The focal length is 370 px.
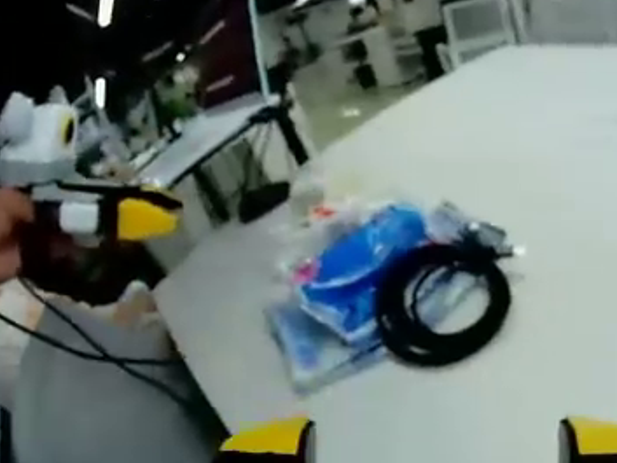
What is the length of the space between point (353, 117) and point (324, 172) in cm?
311.9

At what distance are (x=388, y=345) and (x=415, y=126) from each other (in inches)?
18.81

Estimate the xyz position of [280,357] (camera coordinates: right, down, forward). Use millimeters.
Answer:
(-29, 110, 318)

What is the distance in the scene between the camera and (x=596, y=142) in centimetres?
34.7

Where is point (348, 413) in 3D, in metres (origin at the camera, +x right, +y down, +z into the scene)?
(0.022, 0.127, 0.238)

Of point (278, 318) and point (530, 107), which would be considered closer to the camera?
point (278, 318)

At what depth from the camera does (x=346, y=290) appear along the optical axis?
0.295m

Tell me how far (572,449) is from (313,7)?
5239 mm

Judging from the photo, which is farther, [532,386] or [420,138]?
[420,138]

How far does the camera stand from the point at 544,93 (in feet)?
1.742

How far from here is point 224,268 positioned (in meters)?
0.511

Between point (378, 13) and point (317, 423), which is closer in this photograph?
point (317, 423)

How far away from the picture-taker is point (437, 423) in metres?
0.198

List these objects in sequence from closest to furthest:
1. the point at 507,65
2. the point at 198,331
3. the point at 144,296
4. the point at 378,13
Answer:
1. the point at 198,331
2. the point at 507,65
3. the point at 144,296
4. the point at 378,13

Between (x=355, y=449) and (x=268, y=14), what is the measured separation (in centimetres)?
540.7

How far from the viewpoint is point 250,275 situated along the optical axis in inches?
18.13

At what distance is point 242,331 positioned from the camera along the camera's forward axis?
37.7cm

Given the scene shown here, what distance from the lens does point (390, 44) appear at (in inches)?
145.99

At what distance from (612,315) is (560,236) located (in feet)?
0.327

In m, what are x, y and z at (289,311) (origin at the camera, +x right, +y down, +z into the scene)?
(-0.019, 0.072, 0.332)

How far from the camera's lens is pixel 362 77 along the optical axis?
4294 millimetres

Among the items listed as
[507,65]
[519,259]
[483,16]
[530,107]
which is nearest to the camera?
[519,259]

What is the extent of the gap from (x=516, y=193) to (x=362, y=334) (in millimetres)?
225
